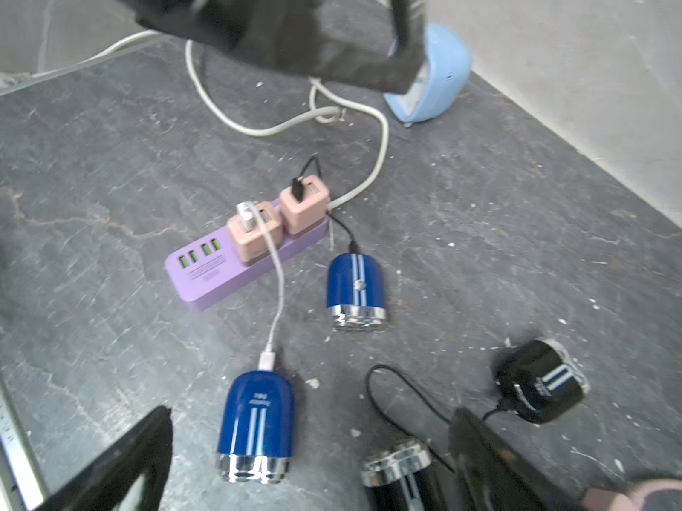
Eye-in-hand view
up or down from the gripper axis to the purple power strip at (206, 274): down
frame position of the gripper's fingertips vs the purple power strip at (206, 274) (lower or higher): lower
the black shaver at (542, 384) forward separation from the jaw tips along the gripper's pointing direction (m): 0.116
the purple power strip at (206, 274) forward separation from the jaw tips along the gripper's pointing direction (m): 0.157
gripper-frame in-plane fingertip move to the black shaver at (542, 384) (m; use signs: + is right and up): 0.197, -0.118
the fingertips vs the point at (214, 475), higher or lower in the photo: higher
